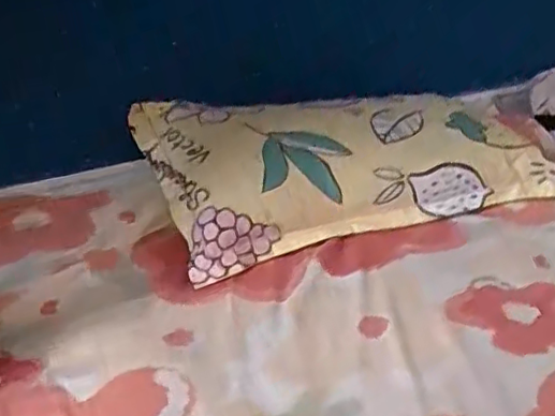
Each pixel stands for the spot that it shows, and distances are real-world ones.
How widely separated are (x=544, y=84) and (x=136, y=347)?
1219 mm

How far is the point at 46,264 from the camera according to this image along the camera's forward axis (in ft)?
3.32

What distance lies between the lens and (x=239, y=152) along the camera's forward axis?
1.09 meters

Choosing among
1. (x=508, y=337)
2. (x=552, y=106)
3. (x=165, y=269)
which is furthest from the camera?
(x=552, y=106)

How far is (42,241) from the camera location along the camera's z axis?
1124 millimetres

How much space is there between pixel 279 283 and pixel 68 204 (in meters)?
0.40

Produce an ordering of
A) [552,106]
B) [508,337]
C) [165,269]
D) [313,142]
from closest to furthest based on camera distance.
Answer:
[508,337], [165,269], [313,142], [552,106]

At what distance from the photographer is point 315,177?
1128mm

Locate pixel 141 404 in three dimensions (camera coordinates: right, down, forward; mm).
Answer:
(-161, 232, 785)

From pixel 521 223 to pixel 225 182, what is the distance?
534mm

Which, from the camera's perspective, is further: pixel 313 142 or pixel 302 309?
pixel 313 142

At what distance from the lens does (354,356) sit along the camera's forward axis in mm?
871

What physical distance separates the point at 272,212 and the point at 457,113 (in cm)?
45.6

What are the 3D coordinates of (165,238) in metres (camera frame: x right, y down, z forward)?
(-0.181, 0.050, 1.079)

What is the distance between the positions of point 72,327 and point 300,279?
34.3cm

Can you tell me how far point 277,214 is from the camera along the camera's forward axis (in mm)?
1080

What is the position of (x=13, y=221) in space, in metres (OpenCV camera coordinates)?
(-0.443, 0.022, 1.112)

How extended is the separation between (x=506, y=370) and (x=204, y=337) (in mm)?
397

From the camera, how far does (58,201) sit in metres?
1.16

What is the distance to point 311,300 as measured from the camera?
3.207ft

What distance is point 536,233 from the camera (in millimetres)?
1162

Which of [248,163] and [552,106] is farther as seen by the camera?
[552,106]
